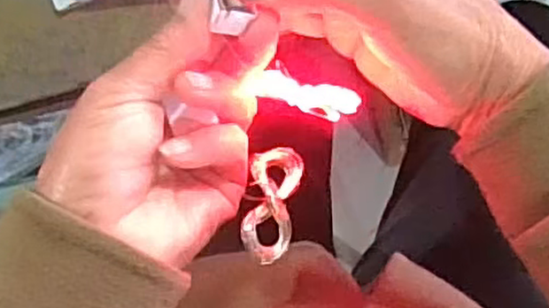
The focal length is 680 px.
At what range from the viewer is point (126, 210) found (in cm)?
25.6

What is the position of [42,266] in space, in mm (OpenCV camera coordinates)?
(-83, 40, 246)

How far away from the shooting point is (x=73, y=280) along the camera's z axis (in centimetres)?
24.6

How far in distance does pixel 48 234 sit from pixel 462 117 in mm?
169

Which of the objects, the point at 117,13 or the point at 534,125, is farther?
the point at 117,13

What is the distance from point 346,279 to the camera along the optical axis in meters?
0.398

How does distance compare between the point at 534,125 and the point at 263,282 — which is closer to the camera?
the point at 534,125

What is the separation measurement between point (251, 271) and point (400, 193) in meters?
0.124

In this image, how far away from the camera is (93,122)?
256mm

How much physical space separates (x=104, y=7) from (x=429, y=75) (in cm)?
17.9

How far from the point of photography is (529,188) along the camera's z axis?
0.893 feet

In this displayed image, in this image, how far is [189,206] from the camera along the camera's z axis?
0.273 meters

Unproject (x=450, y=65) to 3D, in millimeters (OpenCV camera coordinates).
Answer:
(67, -34, 259)

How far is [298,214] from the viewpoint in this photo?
585 mm

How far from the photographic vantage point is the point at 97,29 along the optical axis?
35.5 cm

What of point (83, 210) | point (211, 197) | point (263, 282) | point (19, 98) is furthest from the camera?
point (263, 282)

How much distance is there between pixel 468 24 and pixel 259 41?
81mm

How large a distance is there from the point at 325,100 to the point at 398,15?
5.4 cm

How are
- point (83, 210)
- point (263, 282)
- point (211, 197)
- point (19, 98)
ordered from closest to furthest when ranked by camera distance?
point (83, 210)
point (211, 197)
point (19, 98)
point (263, 282)

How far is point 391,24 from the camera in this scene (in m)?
0.252

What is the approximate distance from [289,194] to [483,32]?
0.354 ft

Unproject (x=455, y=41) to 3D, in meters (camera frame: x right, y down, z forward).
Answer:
(0.067, -0.042, 0.253)

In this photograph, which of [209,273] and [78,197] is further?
[209,273]
